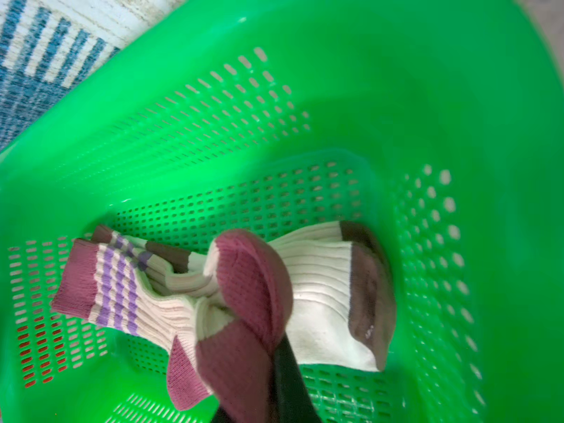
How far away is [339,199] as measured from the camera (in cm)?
16.3

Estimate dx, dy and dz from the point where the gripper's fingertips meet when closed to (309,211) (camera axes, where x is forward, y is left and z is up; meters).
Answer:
(0.075, -0.025, 0.050)

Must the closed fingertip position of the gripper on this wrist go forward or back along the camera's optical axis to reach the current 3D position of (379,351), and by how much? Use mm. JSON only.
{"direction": "forward", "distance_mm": 40}

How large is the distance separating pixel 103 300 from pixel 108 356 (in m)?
0.084

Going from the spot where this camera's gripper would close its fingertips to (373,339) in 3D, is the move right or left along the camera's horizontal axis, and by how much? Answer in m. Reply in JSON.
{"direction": "right", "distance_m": 0.055}

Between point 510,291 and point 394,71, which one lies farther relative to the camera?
point 394,71

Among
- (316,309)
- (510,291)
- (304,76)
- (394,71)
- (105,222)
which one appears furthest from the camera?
(105,222)

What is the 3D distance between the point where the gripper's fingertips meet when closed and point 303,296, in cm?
5.2

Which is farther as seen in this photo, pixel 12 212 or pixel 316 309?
pixel 12 212

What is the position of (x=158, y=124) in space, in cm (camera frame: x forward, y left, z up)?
(14.2, 7.7, 5.1)

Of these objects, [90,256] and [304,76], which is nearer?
[304,76]

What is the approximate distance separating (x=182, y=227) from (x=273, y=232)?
0.097 metres

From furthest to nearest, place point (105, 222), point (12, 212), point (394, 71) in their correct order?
point (105, 222)
point (12, 212)
point (394, 71)

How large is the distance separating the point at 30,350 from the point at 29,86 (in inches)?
9.53

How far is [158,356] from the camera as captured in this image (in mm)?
242

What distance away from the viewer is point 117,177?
0.681 feet

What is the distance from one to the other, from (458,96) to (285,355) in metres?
0.091

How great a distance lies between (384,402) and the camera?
0.160m

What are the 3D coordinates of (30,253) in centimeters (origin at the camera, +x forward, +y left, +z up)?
(22.1, 25.4, -3.9)

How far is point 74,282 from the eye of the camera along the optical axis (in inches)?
9.23

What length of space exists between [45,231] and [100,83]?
207 millimetres

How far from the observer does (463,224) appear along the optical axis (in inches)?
3.37

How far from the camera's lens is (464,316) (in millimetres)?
95

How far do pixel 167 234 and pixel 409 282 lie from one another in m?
0.207

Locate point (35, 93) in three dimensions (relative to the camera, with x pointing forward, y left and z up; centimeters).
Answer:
(22.0, 25.0, 11.1)

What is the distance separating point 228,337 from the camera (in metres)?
0.077

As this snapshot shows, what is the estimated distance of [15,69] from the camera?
7.67 inches
